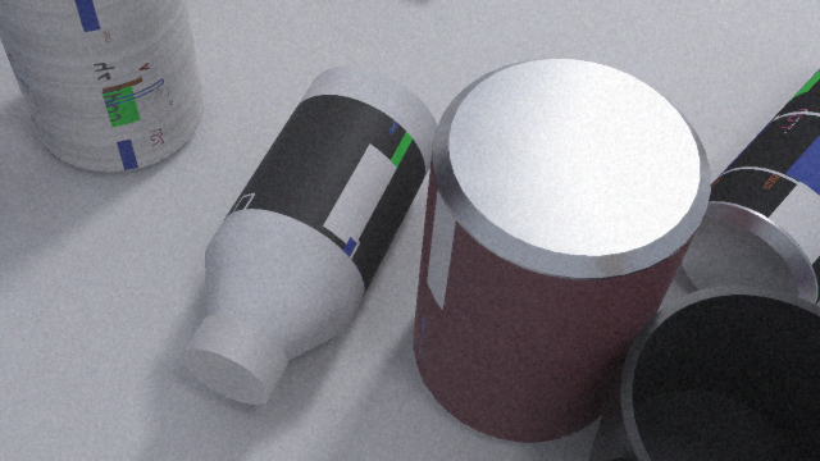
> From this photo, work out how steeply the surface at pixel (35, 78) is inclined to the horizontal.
Roughly 90°
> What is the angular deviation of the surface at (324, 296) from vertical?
Roughly 30°
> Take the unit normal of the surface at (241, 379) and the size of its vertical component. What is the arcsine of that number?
Roughly 0°
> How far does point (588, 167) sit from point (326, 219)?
Roughly 9 cm
